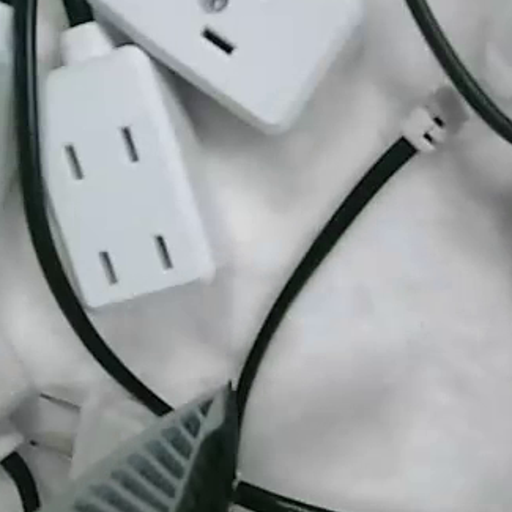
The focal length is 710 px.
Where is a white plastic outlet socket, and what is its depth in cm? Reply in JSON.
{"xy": [120, 136], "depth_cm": 13.7}
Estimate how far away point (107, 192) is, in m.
0.140
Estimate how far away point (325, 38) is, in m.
0.129
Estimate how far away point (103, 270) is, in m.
0.145
